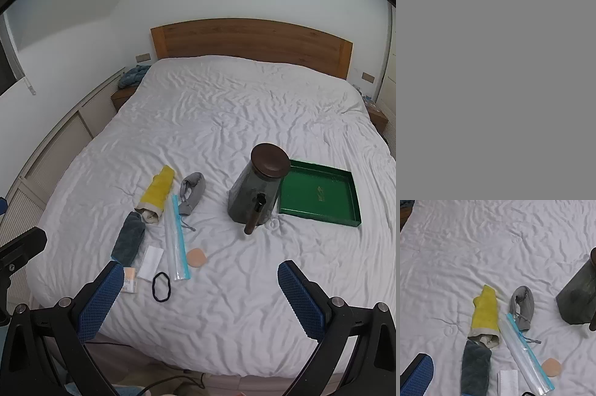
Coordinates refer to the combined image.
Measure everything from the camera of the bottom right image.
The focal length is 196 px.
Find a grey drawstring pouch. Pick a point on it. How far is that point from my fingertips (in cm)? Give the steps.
Where the fingertips would meet: at (512, 349), depth: about 13.1 cm
Grey drawstring pouch: at (522, 307), depth: about 57.2 cm
Forward = object depth - fingertip depth = 57.2 - 13.1 = 44.1 cm
Right of the fingertips: about 3.0 cm
Down from the fingertips: about -0.9 cm
Distance = sqrt(forward^2 + right^2 + down^2) = sqrt(44.1^2 + 3.0^2 + (-0.9)^2) = 44.2 cm
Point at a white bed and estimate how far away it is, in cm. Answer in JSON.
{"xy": [519, 218], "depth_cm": 87.2}
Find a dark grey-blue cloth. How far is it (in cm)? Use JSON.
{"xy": [475, 373], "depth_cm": 44.7}
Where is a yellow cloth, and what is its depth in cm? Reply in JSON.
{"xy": [485, 311], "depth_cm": 55.9}
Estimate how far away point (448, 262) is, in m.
0.722
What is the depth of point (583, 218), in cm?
85.8
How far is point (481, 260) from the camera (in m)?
0.714
